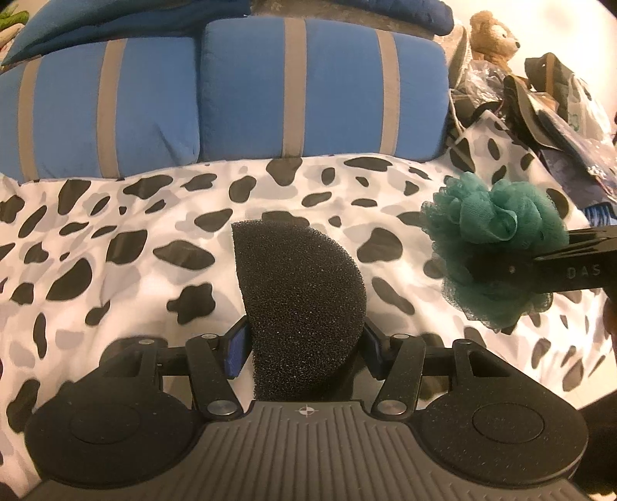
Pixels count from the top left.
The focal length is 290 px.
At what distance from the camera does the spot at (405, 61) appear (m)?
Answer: Its depth is about 0.512 m.
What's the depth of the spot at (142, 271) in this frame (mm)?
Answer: Maybe 316 mm.
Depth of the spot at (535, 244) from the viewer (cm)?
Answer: 13.9 cm, roughly.
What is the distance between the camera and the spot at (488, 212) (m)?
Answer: I'd say 0.157 m.
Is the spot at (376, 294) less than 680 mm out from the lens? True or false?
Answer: true
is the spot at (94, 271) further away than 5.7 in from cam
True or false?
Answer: true
